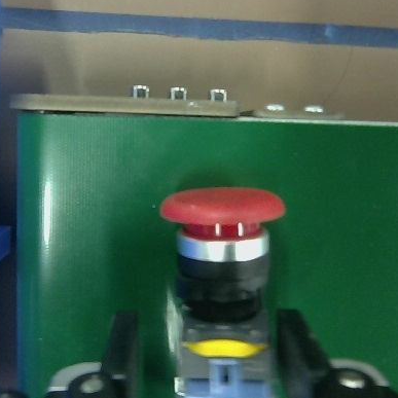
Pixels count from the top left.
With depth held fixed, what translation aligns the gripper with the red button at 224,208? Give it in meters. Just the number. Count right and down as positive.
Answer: [0.005, -0.046]
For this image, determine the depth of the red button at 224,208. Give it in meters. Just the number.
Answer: 0.147
